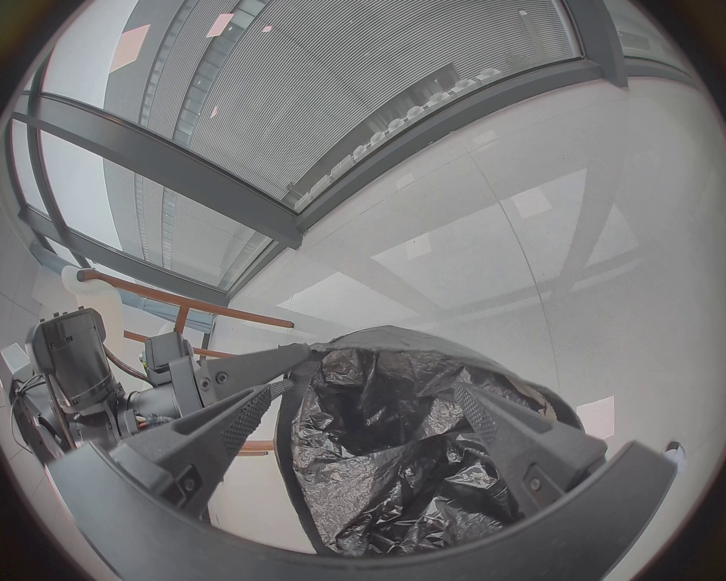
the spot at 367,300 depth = 50.0 cm
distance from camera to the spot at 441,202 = 43.2 cm
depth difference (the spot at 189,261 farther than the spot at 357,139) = 58.9 cm
